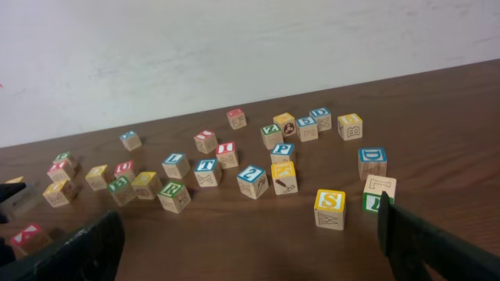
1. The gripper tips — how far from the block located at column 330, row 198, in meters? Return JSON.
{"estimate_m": 0.207}
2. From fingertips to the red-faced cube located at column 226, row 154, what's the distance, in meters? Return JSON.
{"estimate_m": 0.309}
